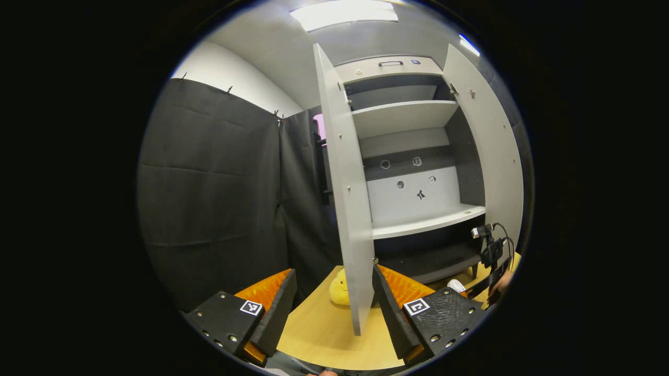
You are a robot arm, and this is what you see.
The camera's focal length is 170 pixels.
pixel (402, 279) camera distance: 10 cm
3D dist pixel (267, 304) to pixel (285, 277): 4 cm
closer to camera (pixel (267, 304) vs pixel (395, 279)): pixel (267, 304)
